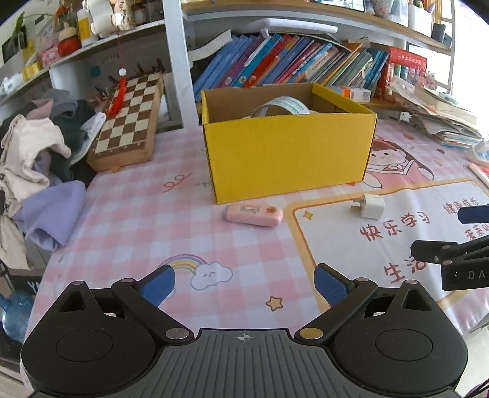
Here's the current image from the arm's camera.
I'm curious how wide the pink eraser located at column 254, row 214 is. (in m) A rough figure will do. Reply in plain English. For the pink eraser located at column 254, row 214, the width is 0.03m.
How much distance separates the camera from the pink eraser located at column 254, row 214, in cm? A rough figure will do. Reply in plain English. The pink eraser located at column 254, row 214 sits 27cm from the camera.
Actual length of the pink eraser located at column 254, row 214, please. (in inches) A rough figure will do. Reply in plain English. At its longest, the pink eraser located at column 254, row 214 measures roughly 3in.
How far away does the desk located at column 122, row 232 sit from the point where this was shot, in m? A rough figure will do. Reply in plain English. Looking through the camera, the desk located at column 122, row 232 is about 0.29m away.
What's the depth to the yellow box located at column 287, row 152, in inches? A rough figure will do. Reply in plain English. The camera sees the yellow box located at column 287, row 152 at a depth of 11in.
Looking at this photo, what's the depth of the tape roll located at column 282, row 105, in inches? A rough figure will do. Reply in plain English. The tape roll located at column 282, row 105 is at a depth of 10in.
